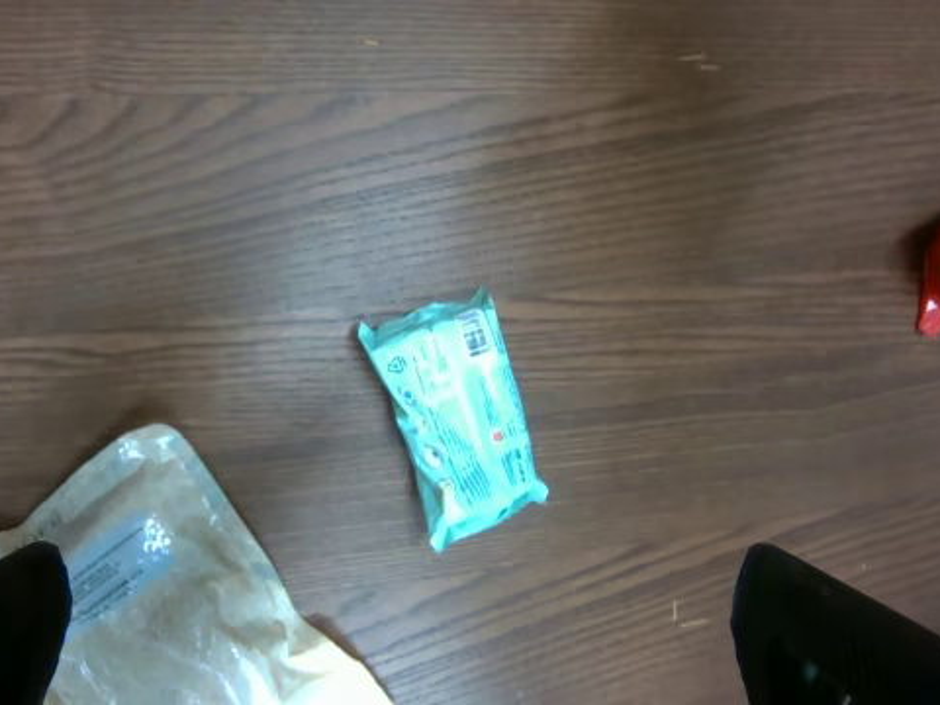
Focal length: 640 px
Prompt: Is the pointing axis of your fingers within 5 centimeters of the green packet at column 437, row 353?
Response: No

Prompt: Along the line the hand is pointing, how far ahead of the fingertips does the green packet lie in cm? A rough figure will do. Digits only.
Response: 24

